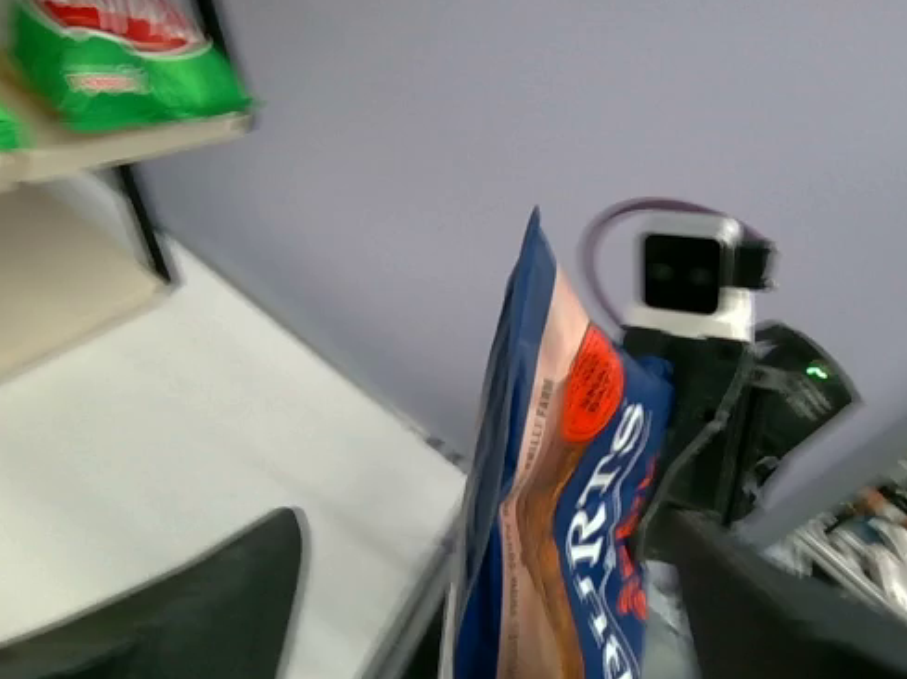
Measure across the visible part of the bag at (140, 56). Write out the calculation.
True span ≈ 14.8 cm
Opposite edges: (12, 56), (223, 56)
Apparent span = 223 − 12 = 211 px
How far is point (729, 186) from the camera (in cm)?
71.0
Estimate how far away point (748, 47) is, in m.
0.644
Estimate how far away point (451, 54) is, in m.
0.715
